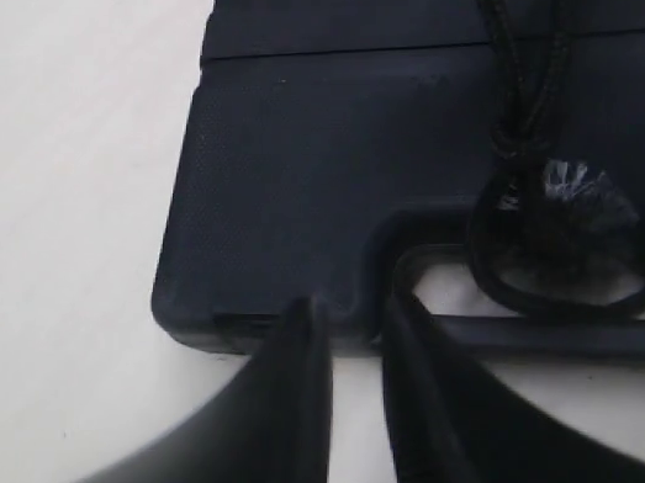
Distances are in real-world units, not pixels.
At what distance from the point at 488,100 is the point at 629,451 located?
13.8 cm

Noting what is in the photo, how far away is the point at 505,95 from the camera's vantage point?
8.04 inches

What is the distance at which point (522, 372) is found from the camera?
0.240 meters

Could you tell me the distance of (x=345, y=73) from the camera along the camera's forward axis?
228mm

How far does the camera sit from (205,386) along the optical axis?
26.4 centimetres

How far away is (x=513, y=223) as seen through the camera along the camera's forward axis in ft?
0.633

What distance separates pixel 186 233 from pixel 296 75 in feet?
0.242

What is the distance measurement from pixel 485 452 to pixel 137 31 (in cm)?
33.2

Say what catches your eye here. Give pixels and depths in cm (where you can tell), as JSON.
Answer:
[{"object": "cord", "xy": [511, 72]}, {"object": "case", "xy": [326, 146], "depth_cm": 21.9}]

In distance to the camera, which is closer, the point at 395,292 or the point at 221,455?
the point at 221,455

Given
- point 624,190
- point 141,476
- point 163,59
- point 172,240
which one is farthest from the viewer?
point 163,59

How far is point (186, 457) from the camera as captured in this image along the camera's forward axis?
0.066 meters

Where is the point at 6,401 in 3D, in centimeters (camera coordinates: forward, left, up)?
(28.0, 13.8, -6.9)

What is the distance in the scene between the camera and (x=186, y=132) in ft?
0.780

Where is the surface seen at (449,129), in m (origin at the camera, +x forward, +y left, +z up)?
(0.207, -0.044, 0.039)

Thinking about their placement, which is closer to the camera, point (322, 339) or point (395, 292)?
point (322, 339)

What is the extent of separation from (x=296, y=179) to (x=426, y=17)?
8.0 cm

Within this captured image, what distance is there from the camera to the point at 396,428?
0.338 feet
